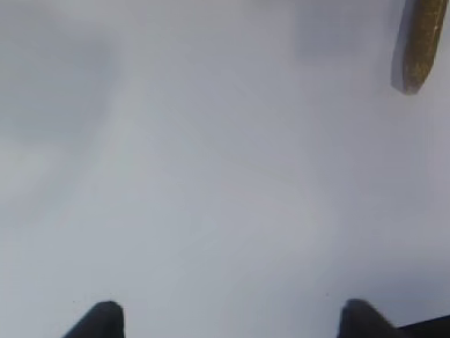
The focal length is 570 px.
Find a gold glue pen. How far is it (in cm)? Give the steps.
Position in the image: (430, 7)
Edge pixels: (413, 8), (445, 15)
Span in the image = √((445 − 413)² + (15 − 8)²) = 33 px
Physical span ≈ 1.5 cm
Depth = focal length × physical span ÷ span in the image = 570 × 1.5 ÷ 33 = 25.9 cm
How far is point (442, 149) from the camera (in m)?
0.292
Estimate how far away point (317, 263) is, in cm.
29.4
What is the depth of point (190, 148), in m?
0.270
